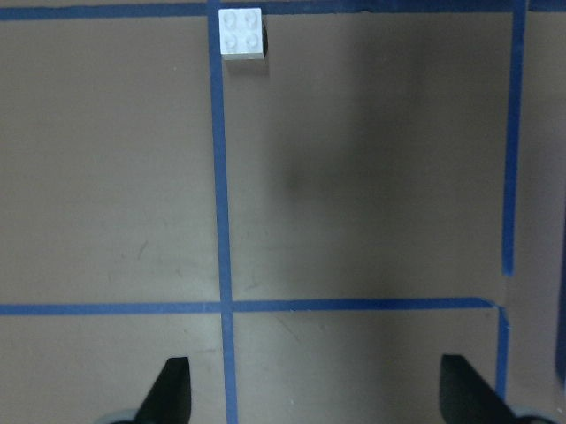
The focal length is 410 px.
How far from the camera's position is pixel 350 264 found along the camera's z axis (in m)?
0.350

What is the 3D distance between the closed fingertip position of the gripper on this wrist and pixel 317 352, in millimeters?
212

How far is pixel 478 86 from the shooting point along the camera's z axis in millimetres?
327

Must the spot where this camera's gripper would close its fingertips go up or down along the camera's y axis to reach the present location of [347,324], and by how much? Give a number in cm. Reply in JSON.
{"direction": "down", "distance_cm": 3.9}

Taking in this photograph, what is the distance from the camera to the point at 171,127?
0.336 m

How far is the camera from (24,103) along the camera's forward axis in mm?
334

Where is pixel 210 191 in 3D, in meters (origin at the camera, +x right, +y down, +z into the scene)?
(-0.062, -0.019, 0.343)

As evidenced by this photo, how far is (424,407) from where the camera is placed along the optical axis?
0.367 meters

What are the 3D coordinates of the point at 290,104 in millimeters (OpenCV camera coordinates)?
(4, -88, 332)

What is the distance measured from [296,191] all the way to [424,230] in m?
0.113

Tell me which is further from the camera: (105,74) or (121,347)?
(121,347)

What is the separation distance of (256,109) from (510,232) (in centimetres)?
23.5

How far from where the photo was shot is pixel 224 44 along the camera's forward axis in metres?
0.307

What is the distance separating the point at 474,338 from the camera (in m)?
0.356

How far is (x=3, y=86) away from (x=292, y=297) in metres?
0.296

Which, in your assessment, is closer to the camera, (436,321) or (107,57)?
(107,57)

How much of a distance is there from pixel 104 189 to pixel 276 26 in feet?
0.637

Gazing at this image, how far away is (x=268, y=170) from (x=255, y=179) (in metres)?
0.014

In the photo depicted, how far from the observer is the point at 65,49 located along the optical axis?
0.328m

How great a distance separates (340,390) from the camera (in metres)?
0.366

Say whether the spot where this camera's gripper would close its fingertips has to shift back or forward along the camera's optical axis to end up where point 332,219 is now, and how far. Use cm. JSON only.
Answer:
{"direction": "forward", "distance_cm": 18.4}

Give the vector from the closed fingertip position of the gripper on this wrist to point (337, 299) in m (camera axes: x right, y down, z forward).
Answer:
(0.033, 0.016, 0.194)

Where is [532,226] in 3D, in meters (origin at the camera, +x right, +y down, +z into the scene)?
(0.207, 0.011, 0.342)

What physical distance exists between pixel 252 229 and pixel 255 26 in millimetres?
158
